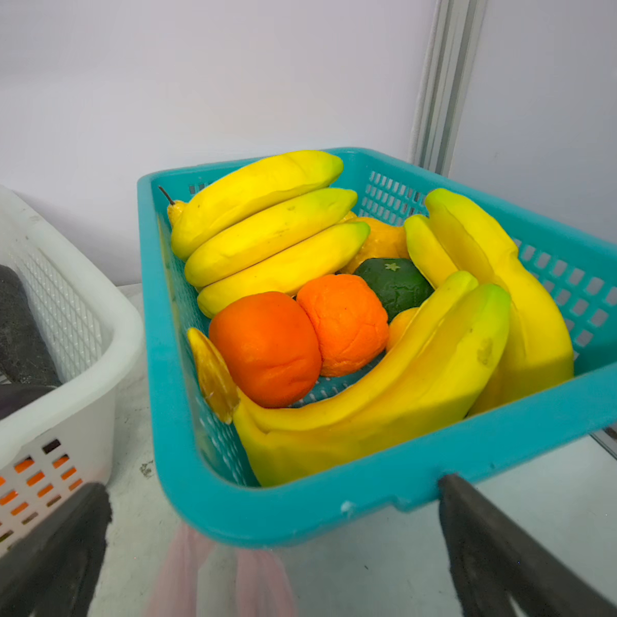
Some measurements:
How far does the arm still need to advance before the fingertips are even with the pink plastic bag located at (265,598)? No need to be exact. 1 in
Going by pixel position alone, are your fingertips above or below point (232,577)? Above
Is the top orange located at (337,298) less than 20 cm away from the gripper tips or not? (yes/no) Yes
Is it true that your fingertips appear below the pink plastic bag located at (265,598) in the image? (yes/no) No
